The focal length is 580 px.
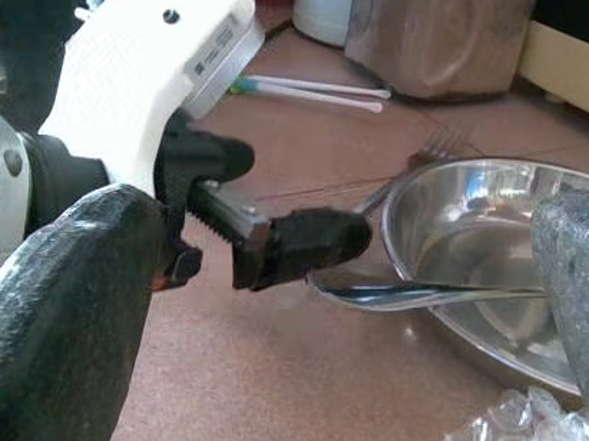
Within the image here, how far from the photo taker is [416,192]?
28.0cm

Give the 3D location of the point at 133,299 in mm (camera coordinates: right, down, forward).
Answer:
(-23, 11, 86)

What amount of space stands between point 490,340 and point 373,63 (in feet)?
0.908

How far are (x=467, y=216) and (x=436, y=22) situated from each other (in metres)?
0.171

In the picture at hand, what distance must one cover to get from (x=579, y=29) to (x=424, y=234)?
23.1 cm

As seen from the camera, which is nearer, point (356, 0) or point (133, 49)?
point (133, 49)

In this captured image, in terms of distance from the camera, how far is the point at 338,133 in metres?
0.386

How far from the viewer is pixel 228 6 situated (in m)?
0.176

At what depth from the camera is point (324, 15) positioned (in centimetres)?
51.9

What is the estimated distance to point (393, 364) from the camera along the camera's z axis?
22.1 centimetres

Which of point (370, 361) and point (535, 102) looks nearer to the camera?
point (370, 361)

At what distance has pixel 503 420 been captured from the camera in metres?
0.143

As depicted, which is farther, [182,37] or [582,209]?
[182,37]

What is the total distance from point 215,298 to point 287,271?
4.6 cm

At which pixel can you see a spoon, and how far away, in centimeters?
[417,297], 20.6 centimeters

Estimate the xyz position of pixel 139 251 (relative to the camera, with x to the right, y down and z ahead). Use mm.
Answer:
(-23, 5, 89)

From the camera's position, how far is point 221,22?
0.176m

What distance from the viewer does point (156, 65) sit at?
175 millimetres
